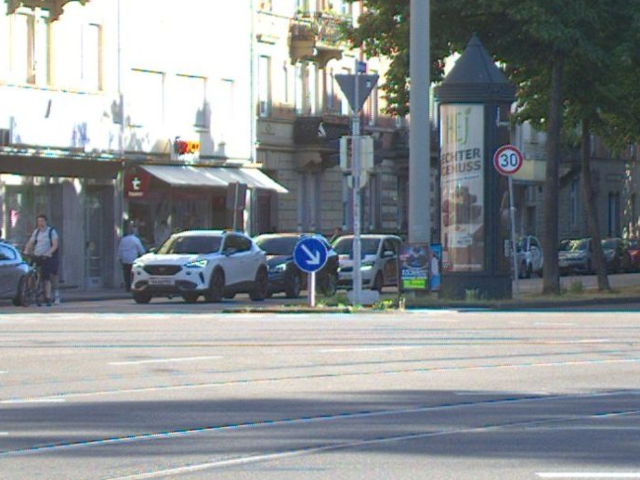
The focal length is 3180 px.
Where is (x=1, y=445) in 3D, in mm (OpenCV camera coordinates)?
(-1881, 1205, 18887)

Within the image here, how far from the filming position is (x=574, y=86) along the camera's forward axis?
7557cm

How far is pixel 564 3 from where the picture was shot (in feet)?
221

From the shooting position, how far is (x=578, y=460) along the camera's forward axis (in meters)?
18.0

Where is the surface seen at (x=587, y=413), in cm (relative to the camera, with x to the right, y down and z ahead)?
(181, 117, 2154)

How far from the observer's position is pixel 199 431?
19.9 m

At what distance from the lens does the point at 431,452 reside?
60.0ft

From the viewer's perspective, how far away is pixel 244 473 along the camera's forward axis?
16943mm

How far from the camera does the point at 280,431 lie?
1983 cm

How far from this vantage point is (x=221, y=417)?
21.2 meters

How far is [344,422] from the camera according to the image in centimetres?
2062
